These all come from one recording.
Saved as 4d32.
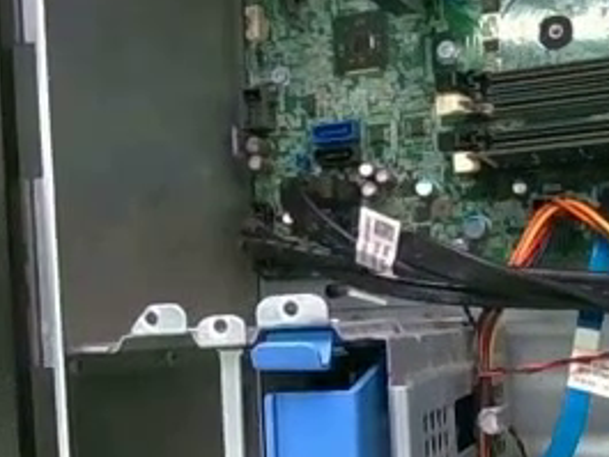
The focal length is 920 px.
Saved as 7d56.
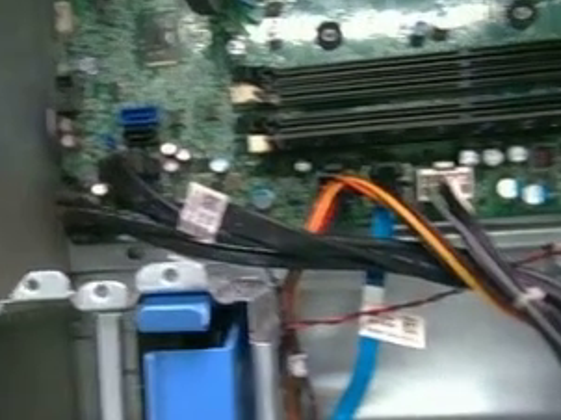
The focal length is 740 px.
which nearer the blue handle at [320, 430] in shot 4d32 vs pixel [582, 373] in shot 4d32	the blue handle at [320, 430] in shot 4d32
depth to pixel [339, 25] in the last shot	12.7 in
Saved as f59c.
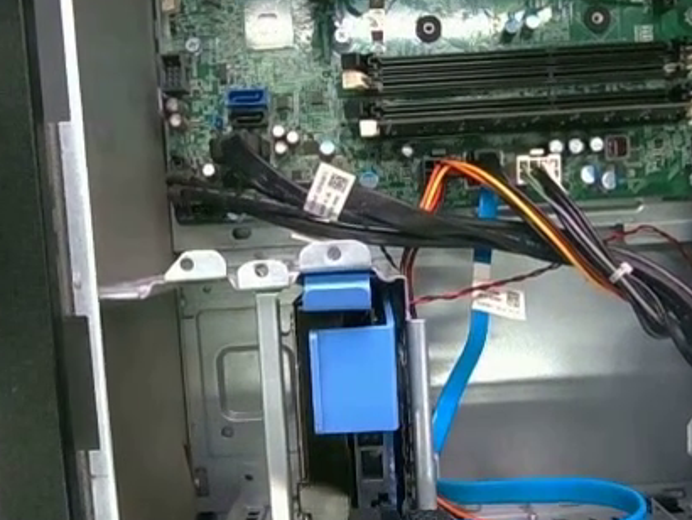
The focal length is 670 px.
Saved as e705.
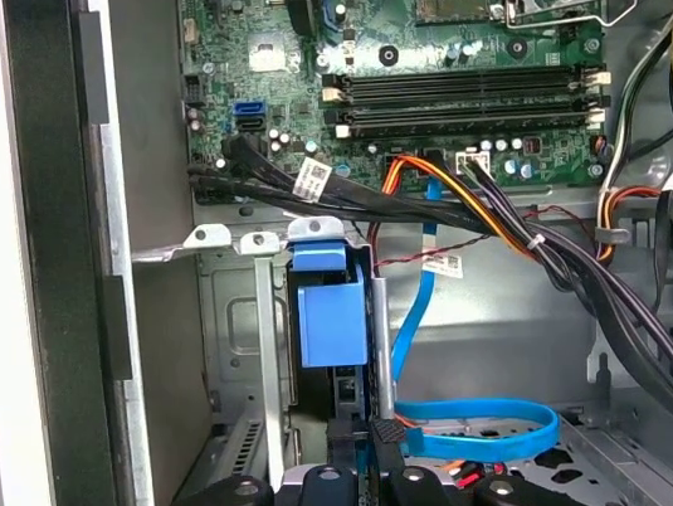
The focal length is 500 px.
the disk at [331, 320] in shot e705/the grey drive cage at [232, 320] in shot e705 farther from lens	the grey drive cage
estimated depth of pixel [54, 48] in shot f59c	6.0 in
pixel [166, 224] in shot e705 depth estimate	9.6 in
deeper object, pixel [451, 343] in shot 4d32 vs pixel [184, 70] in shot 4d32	pixel [184, 70] in shot 4d32
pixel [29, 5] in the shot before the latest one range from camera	5.9 in
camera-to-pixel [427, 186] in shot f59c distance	10.5 in
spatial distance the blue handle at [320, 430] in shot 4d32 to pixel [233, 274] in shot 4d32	5.9 in
